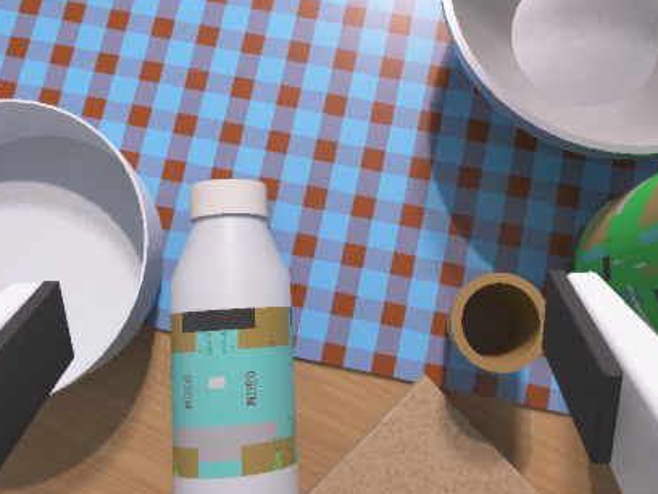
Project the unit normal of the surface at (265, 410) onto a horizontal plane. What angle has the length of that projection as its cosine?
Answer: 49 deg
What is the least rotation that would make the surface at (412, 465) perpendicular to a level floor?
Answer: 90 deg
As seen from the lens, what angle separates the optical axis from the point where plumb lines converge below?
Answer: 8 deg
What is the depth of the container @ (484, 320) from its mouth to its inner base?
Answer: 4.6 centimetres
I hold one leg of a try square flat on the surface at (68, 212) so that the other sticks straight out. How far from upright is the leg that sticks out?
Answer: 0 deg
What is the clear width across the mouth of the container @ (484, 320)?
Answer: 2.7 centimetres
